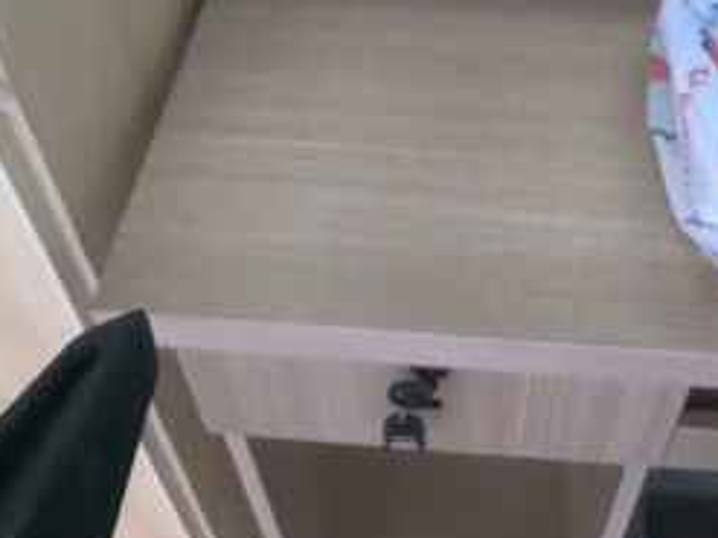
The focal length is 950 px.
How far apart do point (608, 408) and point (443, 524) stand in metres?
0.544

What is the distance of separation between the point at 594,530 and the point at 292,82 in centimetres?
44.4

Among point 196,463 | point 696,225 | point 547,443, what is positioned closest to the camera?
point 696,225

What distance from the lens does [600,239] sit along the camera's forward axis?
0.517 metres

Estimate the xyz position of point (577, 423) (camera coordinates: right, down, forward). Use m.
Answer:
(0.129, 0.091, 0.553)

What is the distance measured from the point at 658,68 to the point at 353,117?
0.181 metres

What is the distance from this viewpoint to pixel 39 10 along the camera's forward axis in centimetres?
50.0

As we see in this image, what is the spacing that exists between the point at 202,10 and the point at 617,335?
0.358 metres

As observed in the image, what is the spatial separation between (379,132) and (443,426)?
0.177 meters

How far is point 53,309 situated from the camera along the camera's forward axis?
0.582 m

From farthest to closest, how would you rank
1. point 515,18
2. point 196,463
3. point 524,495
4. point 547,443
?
point 524,495
point 196,463
point 515,18
point 547,443

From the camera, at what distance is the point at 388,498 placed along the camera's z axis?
3.483ft

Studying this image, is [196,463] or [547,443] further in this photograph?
[196,463]

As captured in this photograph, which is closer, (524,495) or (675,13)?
(675,13)

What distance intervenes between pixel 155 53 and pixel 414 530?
2.013ft

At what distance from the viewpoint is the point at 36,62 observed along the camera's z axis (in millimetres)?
501

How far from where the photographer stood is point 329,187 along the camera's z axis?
0.552 m

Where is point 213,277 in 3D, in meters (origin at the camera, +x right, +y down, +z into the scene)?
(-0.075, 0.006, 0.513)

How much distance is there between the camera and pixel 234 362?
546 mm

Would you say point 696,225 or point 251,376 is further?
point 251,376

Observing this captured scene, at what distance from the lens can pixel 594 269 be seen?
0.504 metres

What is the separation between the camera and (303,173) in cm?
56.0

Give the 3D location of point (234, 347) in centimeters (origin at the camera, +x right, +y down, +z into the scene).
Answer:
(-6.4, 4.2, 50.9)
